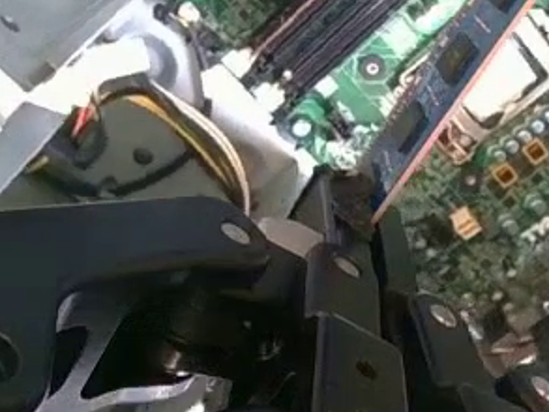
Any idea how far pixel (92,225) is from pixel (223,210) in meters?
0.025
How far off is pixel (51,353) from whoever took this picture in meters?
0.075
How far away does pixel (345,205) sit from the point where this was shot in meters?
0.147
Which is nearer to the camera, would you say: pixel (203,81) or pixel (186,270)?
pixel (186,270)
